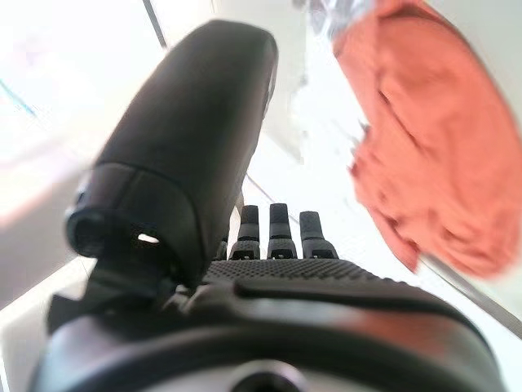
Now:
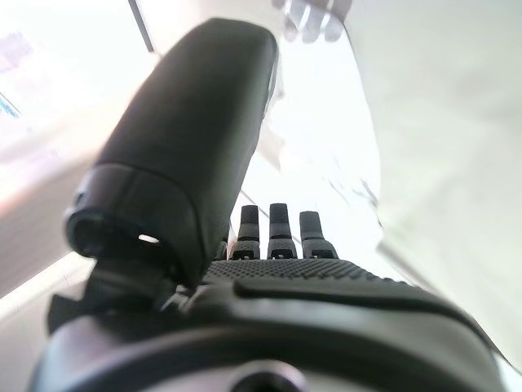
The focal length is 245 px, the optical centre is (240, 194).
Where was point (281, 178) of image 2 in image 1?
[302, 174]
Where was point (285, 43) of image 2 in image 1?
[310, 24]
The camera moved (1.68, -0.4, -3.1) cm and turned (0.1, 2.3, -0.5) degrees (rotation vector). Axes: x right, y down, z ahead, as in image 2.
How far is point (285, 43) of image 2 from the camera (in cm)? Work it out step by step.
Match in image 1: (310, 24)
Lens distortion: small
Without the rotation = (310, 24) rotated by (-0.1, -2.3, 0.5) degrees = (301, 27)
Disparity in x = 301 - 285 = 16 px
Pixels from centre = 301 - 240 = 61 px
Depth = (focal length * move right - pixels from centre * move ahead) / disparity = (245 * 1.68 - 61 * (-3.1)) / 16 = (411.6 - (-189.1)) / 16 = 600.7 / 16 = 37.5 cm
